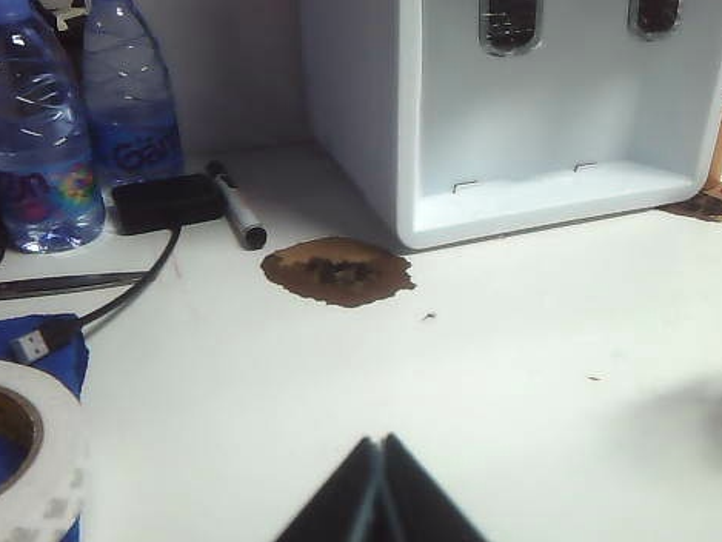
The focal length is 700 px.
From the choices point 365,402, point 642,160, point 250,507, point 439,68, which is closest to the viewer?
point 250,507

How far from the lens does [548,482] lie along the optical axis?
0.302 metres

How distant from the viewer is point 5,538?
24.1 cm

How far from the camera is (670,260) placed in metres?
0.451

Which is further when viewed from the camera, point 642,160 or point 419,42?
point 642,160

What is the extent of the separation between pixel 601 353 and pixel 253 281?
215 millimetres

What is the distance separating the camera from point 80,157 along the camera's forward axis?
481 mm

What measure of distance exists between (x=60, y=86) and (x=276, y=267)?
184 millimetres

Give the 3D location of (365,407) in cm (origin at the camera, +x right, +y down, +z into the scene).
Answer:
(0.2, 6.8, 34.5)

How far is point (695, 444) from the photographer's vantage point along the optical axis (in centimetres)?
31.8

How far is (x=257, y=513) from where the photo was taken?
29.4 cm

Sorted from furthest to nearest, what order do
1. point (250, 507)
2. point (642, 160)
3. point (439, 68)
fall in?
point (642, 160) > point (439, 68) > point (250, 507)

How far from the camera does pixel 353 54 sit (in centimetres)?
48.3

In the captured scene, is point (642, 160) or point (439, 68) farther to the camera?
point (642, 160)

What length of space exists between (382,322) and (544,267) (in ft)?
0.396

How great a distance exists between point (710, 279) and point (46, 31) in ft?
1.483

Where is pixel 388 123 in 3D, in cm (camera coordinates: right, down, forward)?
(1.8, -9.3, 44.2)

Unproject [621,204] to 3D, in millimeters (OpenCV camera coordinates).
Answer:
(187, -48, 501)

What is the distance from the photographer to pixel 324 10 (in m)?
0.534

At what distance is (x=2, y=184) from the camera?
0.468 metres

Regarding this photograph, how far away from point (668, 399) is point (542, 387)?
61 mm

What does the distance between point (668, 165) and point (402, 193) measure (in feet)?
0.717

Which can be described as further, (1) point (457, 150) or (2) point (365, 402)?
(1) point (457, 150)
